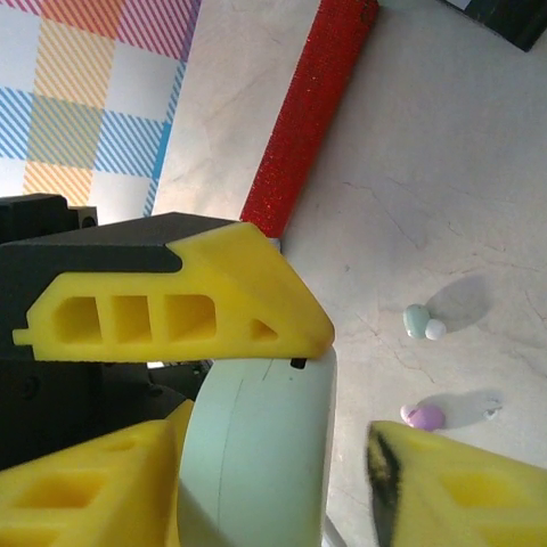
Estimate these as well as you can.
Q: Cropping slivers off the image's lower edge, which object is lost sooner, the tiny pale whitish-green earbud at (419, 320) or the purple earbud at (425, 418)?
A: the purple earbud
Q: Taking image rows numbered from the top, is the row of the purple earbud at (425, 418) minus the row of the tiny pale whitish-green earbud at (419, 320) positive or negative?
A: positive
